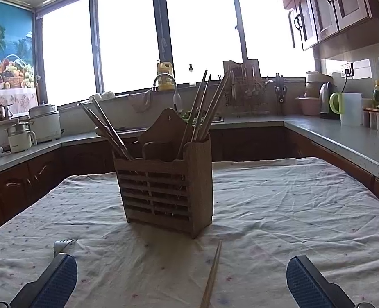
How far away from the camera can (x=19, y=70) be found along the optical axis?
6.295ft

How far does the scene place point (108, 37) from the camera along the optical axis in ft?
7.007

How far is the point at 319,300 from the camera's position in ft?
0.236

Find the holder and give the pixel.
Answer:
[164, 190]

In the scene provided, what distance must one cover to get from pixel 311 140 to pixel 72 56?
2.261 meters

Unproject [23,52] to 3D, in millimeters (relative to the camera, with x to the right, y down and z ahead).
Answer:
(-1609, -1053, 1954)

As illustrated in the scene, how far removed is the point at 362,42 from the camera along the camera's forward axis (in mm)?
1054

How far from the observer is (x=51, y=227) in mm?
416

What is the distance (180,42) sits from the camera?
2.058m

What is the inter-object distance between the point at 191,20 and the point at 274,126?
1293mm

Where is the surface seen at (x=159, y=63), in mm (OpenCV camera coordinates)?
(-236, -737, 1932)

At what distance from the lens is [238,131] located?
140.2 cm

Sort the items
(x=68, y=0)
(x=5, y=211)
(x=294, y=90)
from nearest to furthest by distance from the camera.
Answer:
(x=5, y=211), (x=294, y=90), (x=68, y=0)

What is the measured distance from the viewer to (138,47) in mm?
2126

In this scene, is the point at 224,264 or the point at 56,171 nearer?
the point at 224,264

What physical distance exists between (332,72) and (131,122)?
5.469ft

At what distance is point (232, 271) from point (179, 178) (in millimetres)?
143

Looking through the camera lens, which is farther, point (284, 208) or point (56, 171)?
point (56, 171)
